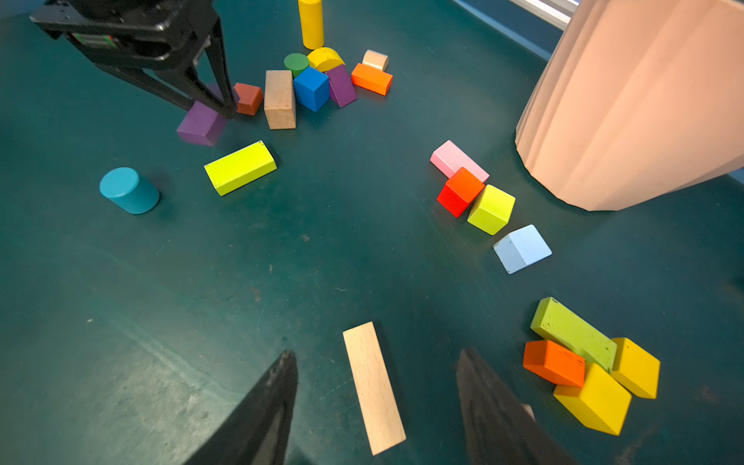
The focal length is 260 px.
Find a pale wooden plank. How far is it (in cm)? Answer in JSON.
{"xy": [372, 386], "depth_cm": 19.2}
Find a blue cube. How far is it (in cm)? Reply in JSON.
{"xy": [312, 88], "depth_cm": 30.2}
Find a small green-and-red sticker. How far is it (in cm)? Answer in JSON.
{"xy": [93, 39], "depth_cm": 16.7}
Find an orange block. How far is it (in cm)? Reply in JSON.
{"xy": [371, 78], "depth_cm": 34.5}
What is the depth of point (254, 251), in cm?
24.2
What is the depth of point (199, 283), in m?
0.225
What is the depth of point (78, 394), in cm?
18.4
